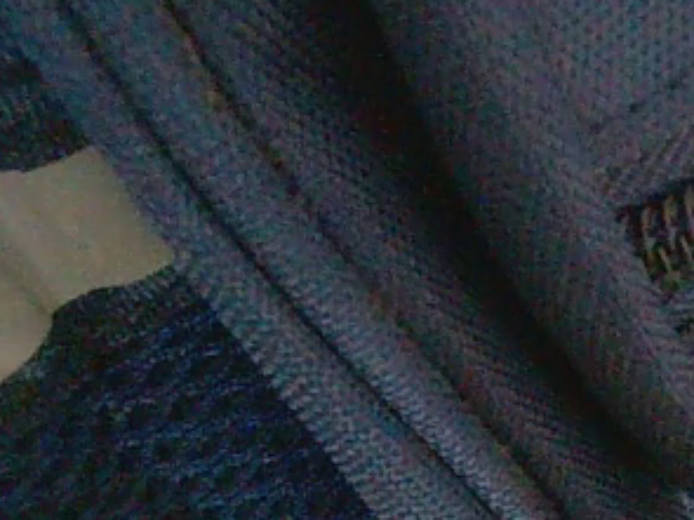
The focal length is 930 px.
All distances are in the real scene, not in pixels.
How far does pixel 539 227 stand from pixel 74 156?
0.037m

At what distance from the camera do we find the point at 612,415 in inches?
3.30

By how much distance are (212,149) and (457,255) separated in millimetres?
22

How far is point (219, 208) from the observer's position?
0.225 ft

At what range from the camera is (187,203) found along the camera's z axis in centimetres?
6.9

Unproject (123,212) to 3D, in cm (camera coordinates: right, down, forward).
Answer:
(-1.7, -0.4, 7.6)

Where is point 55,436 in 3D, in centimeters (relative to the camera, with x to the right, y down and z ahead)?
(-2.4, 1.5, 8.0)

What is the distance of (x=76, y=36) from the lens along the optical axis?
6.6 centimetres

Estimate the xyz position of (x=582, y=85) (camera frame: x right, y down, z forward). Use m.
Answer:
(0.020, -0.015, 0.079)

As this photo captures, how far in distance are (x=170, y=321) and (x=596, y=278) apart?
0.119 feet

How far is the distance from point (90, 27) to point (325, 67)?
1.7 cm

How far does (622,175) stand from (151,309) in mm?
43

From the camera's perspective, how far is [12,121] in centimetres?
7.3

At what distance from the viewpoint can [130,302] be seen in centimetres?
7.9

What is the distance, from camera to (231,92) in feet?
0.225

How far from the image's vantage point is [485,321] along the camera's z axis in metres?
0.078

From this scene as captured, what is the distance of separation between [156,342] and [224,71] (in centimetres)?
2.5

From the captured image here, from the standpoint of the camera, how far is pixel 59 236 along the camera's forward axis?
77mm
